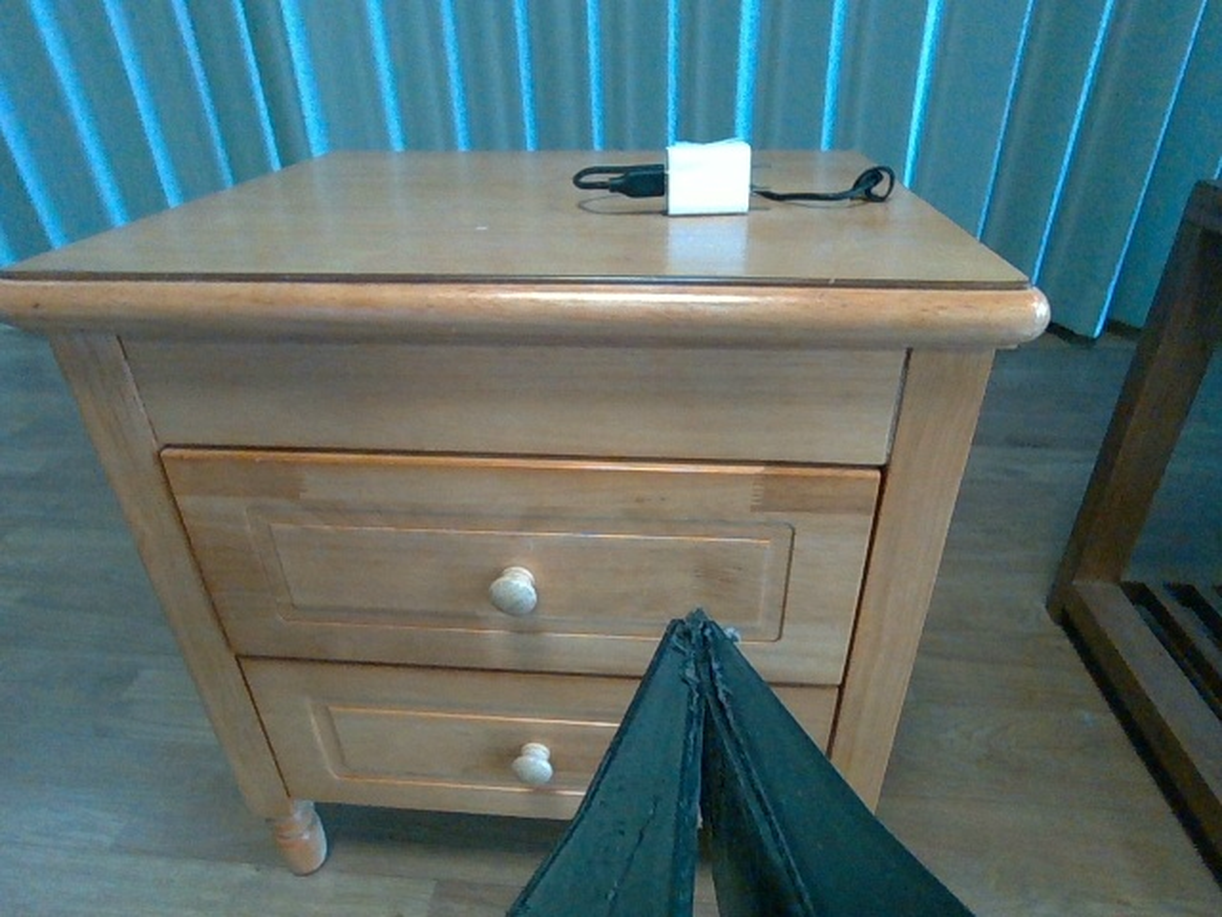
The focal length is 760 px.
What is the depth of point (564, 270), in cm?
34.4
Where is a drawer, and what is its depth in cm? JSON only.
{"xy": [354, 558], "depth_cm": 42.4}
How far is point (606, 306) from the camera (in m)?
0.329
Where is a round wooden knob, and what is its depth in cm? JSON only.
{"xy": [516, 597], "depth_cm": 40.7}
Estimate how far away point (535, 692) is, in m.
0.470
